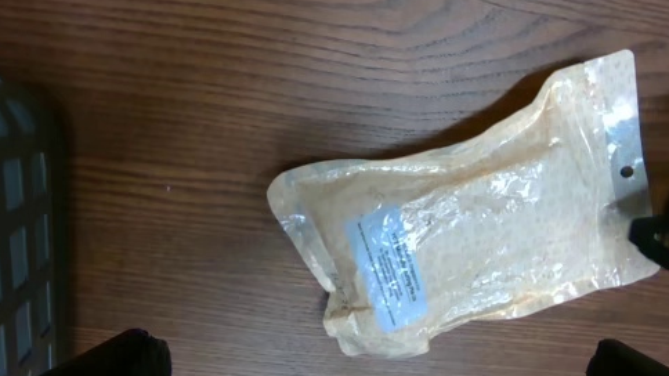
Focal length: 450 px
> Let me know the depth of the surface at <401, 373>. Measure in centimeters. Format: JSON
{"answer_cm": 31.7}
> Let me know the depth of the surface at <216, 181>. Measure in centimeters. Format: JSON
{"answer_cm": 28.4}
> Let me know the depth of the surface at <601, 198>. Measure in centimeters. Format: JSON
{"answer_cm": 27.4}
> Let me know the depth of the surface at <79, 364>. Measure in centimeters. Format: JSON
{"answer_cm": 7.7}
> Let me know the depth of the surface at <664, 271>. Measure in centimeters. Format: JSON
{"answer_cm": 30.9}
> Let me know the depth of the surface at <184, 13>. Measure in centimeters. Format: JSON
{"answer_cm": 26.4}
